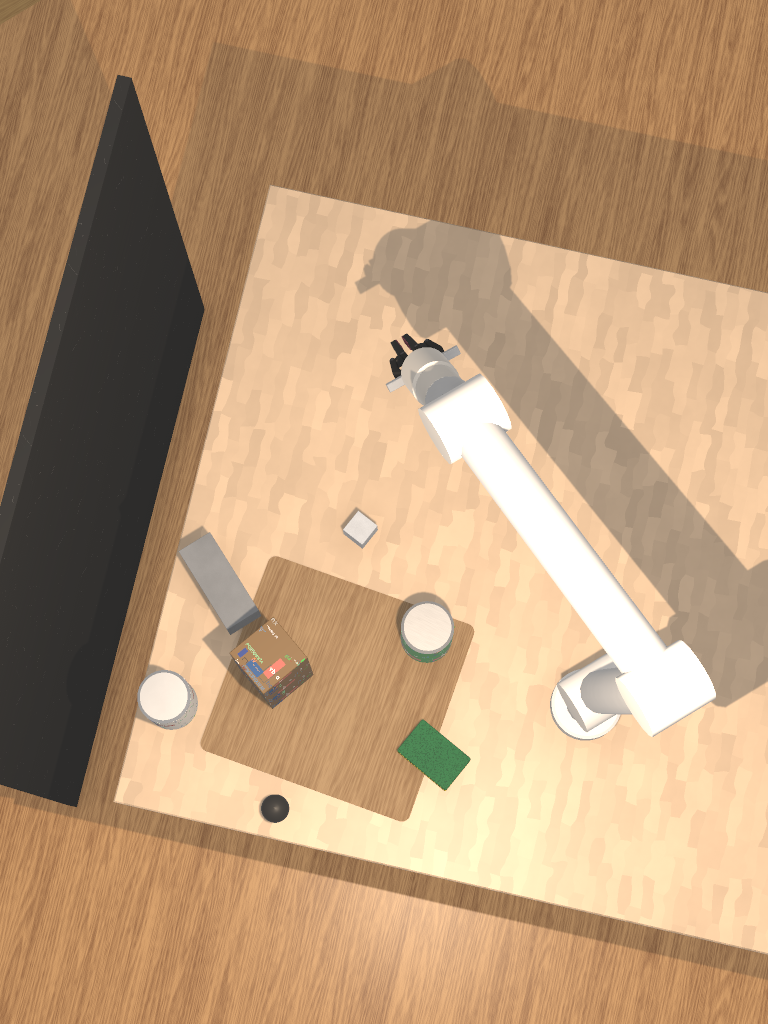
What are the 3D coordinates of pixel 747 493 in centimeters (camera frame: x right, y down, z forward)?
(53.0, -2.7, 291.8)

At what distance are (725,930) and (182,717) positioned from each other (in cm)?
81.5

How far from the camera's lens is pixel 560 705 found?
2.825 metres

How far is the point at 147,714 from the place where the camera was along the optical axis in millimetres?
2750

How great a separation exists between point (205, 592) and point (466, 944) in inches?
42.55

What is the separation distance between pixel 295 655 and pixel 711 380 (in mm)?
769

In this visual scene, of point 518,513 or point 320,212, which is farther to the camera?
point 320,212

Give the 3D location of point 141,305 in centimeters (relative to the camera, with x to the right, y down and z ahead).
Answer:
(-38.6, -32.9, 318.4)

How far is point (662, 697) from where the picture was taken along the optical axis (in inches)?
85.30

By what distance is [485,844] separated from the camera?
9.259 ft

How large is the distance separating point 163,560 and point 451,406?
1.512 m

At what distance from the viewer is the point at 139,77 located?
3.909 metres

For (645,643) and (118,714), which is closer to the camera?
(645,643)

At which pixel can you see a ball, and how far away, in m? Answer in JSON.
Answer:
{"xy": [275, 808], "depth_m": 2.794}

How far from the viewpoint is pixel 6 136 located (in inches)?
153.01

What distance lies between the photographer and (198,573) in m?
2.837

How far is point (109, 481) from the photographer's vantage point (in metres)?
3.247

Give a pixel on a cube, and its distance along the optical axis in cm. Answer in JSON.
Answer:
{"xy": [360, 529], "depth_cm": 287.4}

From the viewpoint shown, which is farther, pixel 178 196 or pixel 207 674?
pixel 178 196
